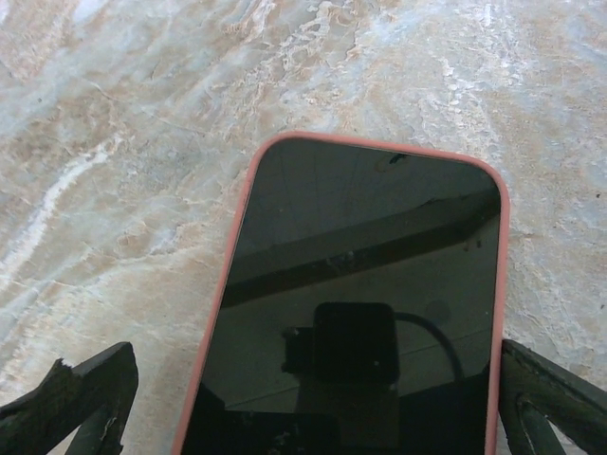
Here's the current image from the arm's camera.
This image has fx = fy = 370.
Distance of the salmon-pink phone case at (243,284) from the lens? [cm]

10.2 cm

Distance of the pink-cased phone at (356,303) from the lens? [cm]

9.7 cm

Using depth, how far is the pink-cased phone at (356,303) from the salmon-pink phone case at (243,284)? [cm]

3.1 cm

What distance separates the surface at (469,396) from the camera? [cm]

8.9 cm

